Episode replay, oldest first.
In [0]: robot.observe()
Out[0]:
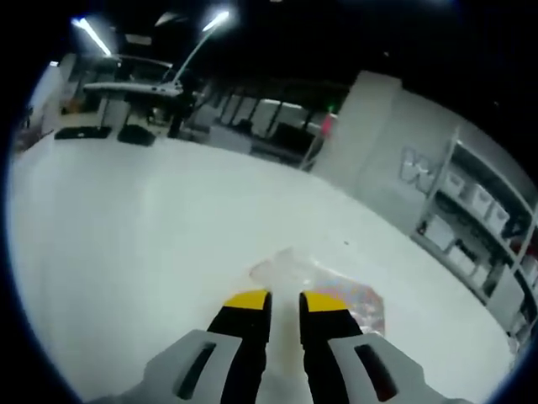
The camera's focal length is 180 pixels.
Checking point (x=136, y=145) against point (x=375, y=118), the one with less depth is point (x=136, y=145).
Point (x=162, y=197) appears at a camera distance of 173 millimeters.
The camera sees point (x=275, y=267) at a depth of 162 millimeters.
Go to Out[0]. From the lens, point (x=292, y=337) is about 99 millimeters away.
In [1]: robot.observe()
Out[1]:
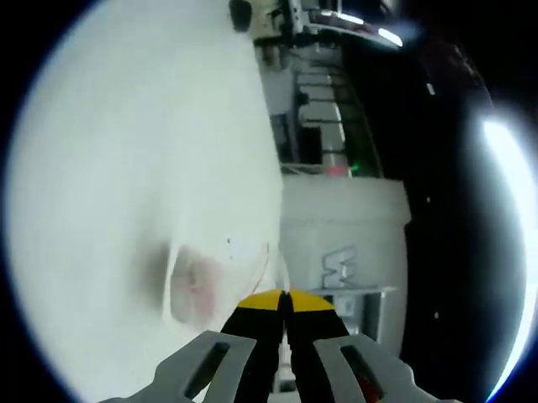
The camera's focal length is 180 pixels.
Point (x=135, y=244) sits 109 millimeters from the camera.
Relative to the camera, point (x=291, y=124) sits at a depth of 2074 millimeters.
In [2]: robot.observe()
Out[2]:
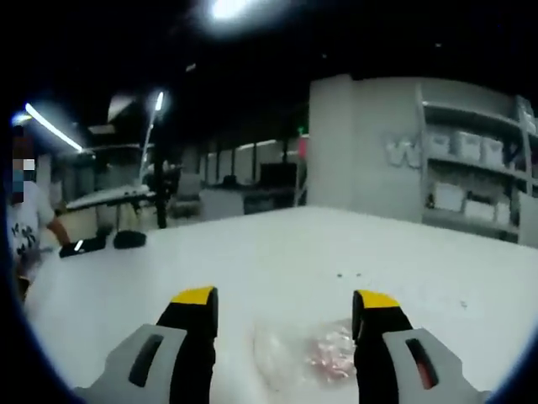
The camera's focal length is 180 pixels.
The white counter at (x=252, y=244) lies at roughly 415 millimeters from the camera.
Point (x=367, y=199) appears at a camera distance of 2404 millimeters.
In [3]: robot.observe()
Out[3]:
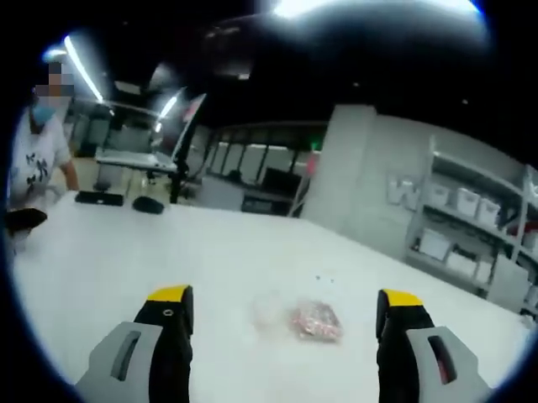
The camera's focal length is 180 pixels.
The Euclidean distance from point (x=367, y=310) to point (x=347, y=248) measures 463 millimeters.
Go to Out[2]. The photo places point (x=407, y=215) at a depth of 2043 millimeters.
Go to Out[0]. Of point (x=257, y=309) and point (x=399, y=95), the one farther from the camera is point (x=399, y=95).
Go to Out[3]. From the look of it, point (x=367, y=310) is 270 millimeters from the camera.
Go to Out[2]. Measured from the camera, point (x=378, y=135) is 2189 millimeters away.
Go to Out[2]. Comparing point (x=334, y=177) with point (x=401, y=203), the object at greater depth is point (x=334, y=177).
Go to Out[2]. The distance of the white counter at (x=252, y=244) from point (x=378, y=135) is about 2599 millimeters.
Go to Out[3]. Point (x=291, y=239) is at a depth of 617 millimeters.
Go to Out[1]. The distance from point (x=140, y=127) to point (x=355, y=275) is 2868 millimeters.
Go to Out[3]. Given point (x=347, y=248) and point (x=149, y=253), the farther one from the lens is point (x=347, y=248).
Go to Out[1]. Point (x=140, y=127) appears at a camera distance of 105 millimeters.
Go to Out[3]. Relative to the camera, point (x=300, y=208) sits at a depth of 3058 millimeters.
